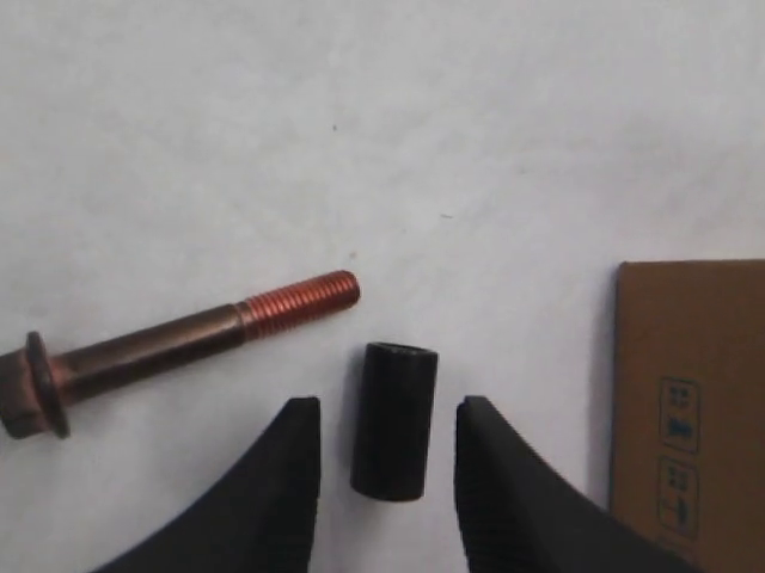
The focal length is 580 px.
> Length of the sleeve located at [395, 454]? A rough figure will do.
It comes to about 35 mm.
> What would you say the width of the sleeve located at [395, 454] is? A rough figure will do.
Probably around 17 mm.
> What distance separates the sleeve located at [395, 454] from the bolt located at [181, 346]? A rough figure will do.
About 53 mm.
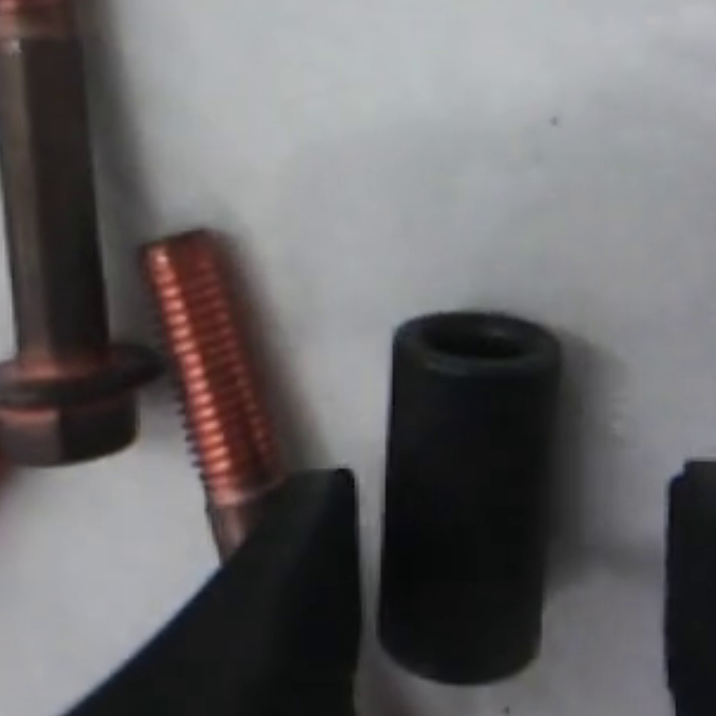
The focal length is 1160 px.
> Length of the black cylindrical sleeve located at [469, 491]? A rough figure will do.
It comes to about 36 mm.
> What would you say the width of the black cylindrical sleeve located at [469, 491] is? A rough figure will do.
Probably around 16 mm.
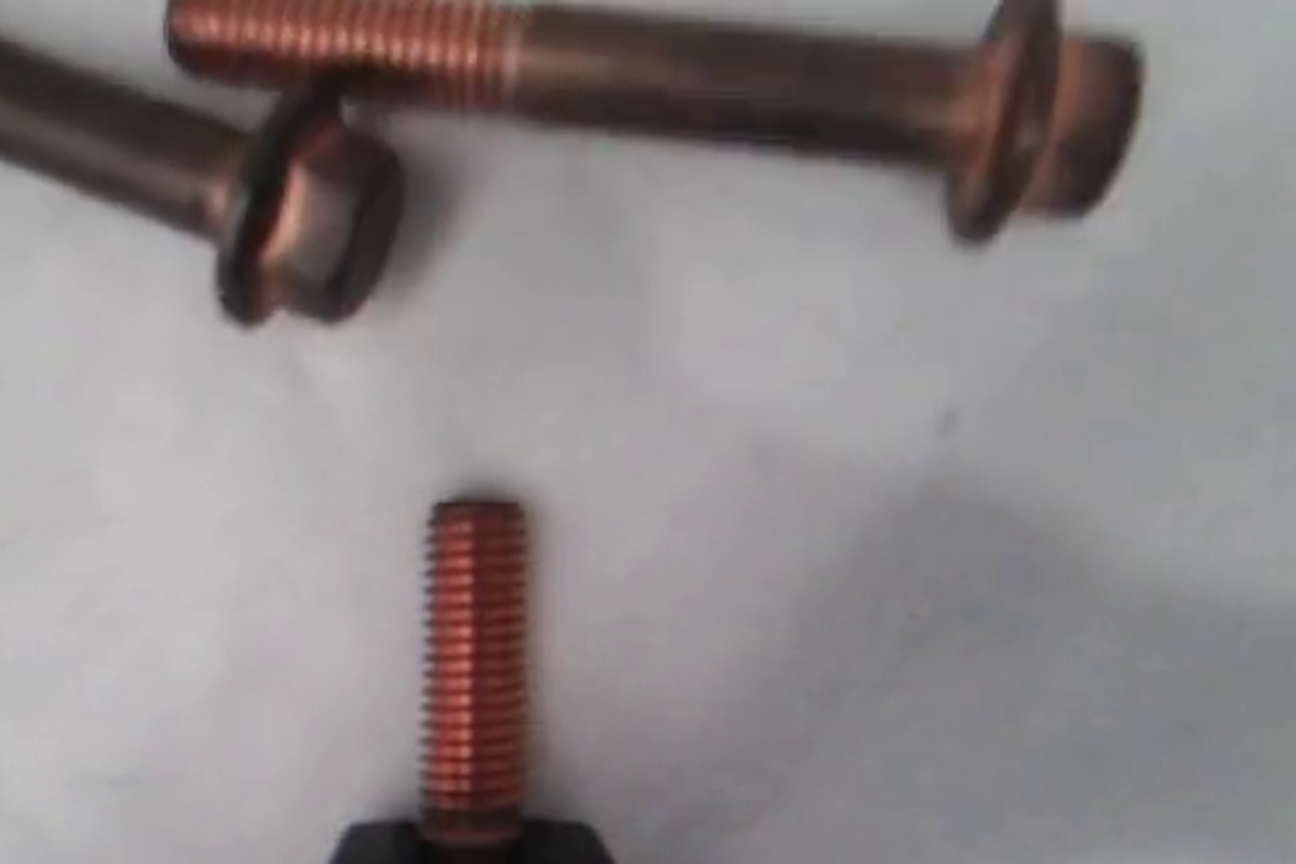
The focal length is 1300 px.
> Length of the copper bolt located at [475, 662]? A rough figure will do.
It comes to about 28 mm.
